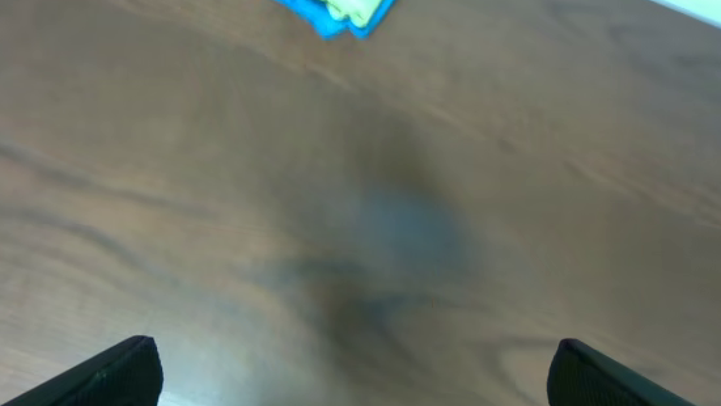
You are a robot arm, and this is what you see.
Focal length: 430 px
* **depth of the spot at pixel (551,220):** 44.4 centimeters
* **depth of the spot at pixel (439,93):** 47.9 centimeters
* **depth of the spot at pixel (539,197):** 45.3 centimeters
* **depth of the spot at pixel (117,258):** 35.0 centimeters
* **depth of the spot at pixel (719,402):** 40.4 centimeters
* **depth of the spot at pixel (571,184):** 46.7 centimeters
